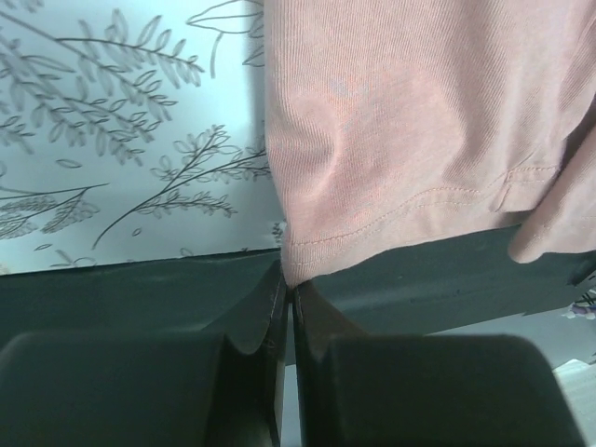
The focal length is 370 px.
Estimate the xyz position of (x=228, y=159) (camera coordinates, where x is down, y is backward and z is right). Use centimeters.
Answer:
(-2.2, -12.1, -2.1)

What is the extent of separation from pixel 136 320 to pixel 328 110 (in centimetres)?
12.6

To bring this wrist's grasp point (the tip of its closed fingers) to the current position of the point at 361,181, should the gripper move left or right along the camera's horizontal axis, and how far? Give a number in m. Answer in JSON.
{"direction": "right", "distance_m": 0.028}

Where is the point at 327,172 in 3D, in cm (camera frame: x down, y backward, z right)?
(-1.9, -13.0, 1.3)

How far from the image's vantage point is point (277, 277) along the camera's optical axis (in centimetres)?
12.4

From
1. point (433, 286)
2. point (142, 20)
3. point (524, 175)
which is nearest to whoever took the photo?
point (142, 20)

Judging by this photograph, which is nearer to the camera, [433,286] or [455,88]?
[455,88]

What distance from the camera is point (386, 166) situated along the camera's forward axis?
14.0 centimetres

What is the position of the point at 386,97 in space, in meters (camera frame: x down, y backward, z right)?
(-0.044, -0.124, 0.032)

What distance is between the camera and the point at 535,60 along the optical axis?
126 mm

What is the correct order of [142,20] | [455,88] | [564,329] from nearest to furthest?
1. [142,20]
2. [455,88]
3. [564,329]

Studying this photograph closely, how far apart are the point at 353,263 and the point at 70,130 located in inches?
4.60

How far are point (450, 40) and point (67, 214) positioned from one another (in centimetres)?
13.5

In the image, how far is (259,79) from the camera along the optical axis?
10.5cm

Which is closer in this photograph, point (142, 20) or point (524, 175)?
point (142, 20)

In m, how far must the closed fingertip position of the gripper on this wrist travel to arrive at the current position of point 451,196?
0.08

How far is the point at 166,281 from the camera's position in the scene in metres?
0.15

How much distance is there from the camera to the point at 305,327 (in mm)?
83

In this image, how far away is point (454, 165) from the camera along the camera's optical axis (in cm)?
15.5

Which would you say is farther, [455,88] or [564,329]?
[564,329]

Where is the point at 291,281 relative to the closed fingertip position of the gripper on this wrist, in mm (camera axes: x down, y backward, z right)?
(0, 27, 1)

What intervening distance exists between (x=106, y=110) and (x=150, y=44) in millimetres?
22

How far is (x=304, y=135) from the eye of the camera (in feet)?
0.39

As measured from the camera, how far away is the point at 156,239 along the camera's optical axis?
0.447ft

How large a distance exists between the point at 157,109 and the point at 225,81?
0.02 meters

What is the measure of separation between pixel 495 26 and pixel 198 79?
9.3cm

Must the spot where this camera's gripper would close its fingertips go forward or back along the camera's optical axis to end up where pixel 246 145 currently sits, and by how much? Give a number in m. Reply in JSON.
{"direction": "back", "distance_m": 0.030}
